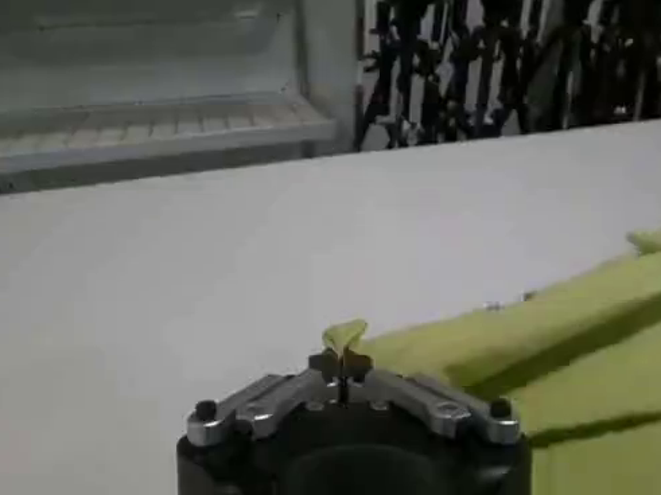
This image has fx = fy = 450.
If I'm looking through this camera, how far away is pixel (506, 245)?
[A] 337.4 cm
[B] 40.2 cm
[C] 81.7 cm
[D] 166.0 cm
[B] 40.2 cm
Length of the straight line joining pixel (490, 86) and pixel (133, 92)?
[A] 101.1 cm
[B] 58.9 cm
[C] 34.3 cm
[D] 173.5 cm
[A] 101.1 cm
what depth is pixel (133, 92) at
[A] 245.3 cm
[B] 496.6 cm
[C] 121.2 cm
[C] 121.2 cm
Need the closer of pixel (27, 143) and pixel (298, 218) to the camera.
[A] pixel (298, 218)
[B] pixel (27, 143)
[A] pixel (298, 218)
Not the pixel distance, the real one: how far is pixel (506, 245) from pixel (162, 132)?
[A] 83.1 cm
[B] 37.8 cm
[A] 83.1 cm
